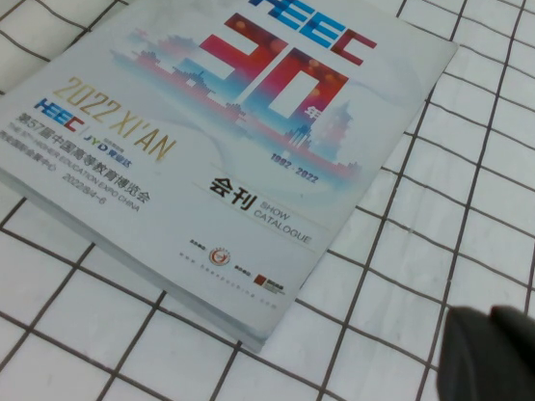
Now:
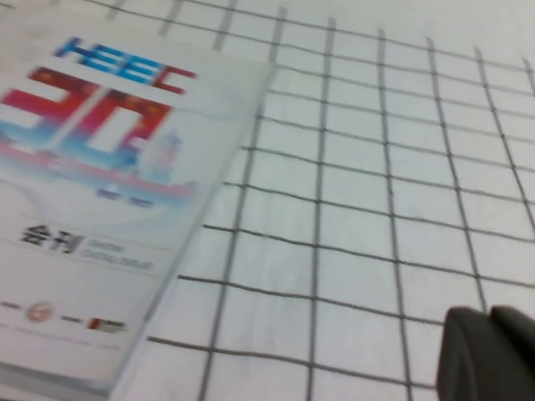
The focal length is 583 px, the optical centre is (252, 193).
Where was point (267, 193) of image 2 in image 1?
[420, 186]
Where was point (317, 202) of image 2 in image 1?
[466, 208]
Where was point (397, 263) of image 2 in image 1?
[530, 290]
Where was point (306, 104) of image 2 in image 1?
[478, 95]
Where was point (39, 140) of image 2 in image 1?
[230, 93]
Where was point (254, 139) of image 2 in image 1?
[418, 125]
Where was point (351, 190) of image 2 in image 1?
[502, 200]
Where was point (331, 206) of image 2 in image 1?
[479, 215]
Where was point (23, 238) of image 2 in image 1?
[211, 187]
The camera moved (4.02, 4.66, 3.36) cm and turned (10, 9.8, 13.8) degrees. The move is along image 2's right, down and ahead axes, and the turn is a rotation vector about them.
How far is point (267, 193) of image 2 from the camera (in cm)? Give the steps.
Match in image 1: (420, 186)
Lens distortion: small
Corrected for the turn = (420, 186) rotated by (-10, -9.8, -13.8) degrees = (323, 259)
Disparity in y = 259 − 193 = 66 px
Pixels from centre = 259 − 193 = 66 px
Depth = (focal length × move down − pixels from centre × move ahead) / disparity = (583 × 4.66 − 66 × 3.36) / 66 = (2716.78 − 221.76) / 66 = 2495.02 / 66 = 37.8 cm
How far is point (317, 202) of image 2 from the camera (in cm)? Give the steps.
Match in image 1: (466, 208)
Lens distortion: small
Corrected for the turn = (466, 208) rotated by (-10, -9.8, -13.8) degrees = (371, 269)
Disparity in y = 269 − 202 = 67 px
Pixels from centre = 269 − 193 = 76 px
Depth = (focal length × move down − pixels from centre × move ahead) / disparity = (583 × 4.66 − 76 × 3.36) / 67 = (2716.78 − 255.36) / 67 = 2461.42 / 67 = 36.7 cm
